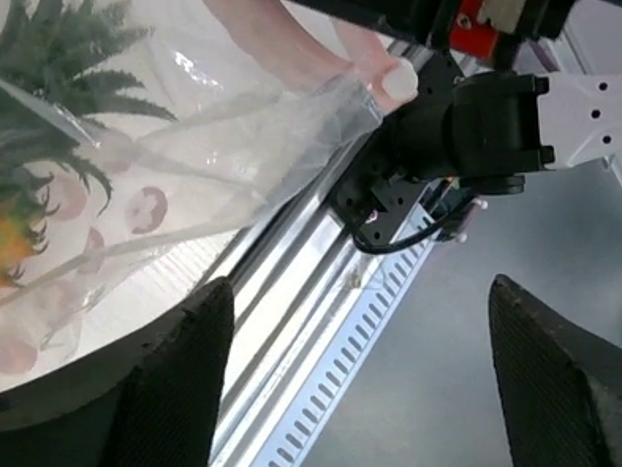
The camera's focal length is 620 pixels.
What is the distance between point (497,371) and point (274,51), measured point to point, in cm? 9.4 cm
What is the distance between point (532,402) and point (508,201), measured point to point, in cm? 55.4 cm
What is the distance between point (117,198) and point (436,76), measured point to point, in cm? 30.7 cm
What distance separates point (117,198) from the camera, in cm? 39.5 cm
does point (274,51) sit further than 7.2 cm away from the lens yes
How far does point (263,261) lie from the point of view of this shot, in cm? 45.9 cm
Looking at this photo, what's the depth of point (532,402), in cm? 10.9 cm
